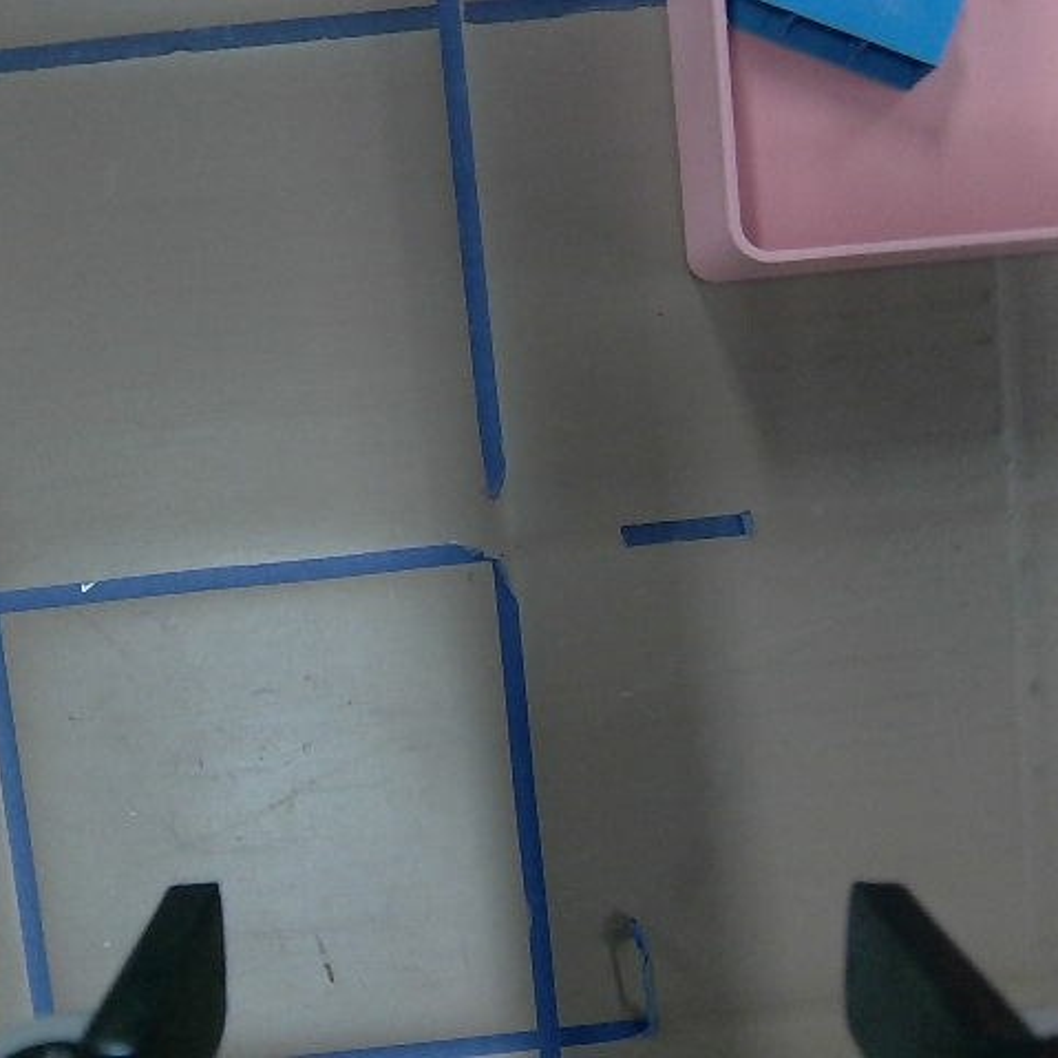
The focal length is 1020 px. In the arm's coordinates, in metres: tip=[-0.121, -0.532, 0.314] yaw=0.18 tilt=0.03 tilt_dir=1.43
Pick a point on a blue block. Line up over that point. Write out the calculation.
Blue block: pixel (891, 40)
Going straight down, the gripper lands at: (483, 603)
Error right in the image ≈ 0.172 m
Error up in the image ≈ 0.242 m
Image right, in the arm's axes = (cos(yaw), sin(yaw)) = (cos(0.18), sin(0.18)) = (0.984, 0.179)
Image up, in the arm's axes = (-sin(yaw), cos(yaw)) = (-0.179, 0.984)
Move = error right × image right + error up × image up = 0.172 × (0.984, 0.179) + 0.242 × (-0.179, 0.984) = (0.126, 0.269) m
New position = tip + move = (-0.121, -0.532) + (0.126, 0.269) = (0.005, -0.263) m
Distance to move = √(0.126² + 0.269²) = 0.297 m
Lined up before the move (within 0.02 m)? 0.297 ≥ 0.02, so no
